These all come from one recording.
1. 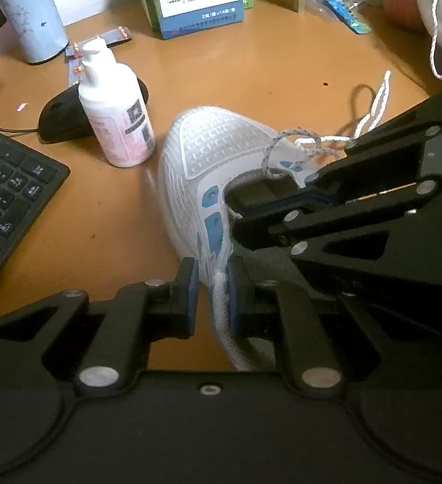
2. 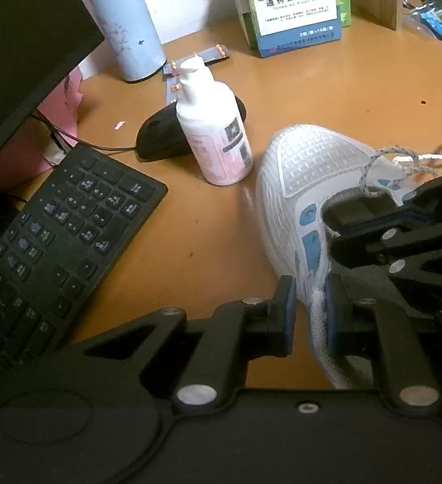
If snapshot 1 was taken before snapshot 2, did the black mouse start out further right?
no

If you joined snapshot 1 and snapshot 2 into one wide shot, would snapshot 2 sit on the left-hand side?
yes

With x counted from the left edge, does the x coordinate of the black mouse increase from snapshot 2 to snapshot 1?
no

